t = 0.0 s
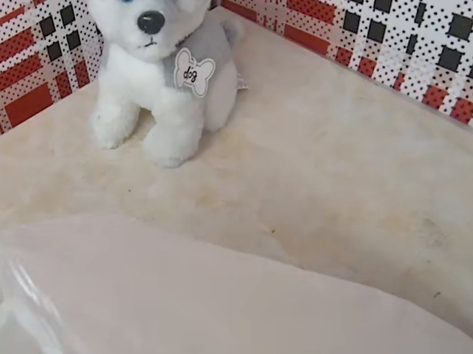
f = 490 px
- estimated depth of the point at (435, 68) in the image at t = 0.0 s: 23.9 in
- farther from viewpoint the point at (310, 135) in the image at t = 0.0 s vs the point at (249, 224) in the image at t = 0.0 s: the point at (310, 135) in the image at t = 0.0 s
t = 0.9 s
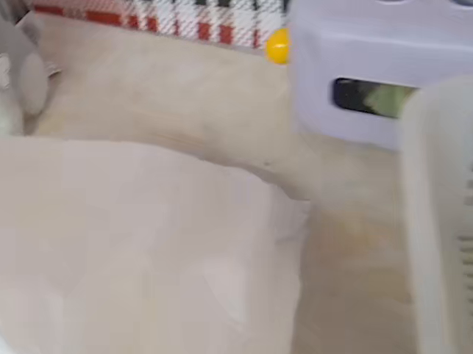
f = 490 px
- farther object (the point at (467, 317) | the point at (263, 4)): the point at (263, 4)
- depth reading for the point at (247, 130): 20.8 in
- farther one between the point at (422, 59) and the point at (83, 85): the point at (83, 85)
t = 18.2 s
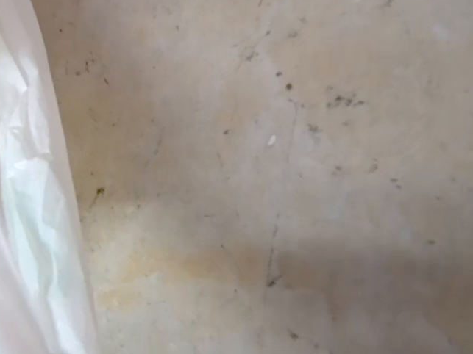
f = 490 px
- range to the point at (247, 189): 6.6 in
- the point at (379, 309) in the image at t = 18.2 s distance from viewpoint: 5.9 in
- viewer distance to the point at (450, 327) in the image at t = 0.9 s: 11.1 in
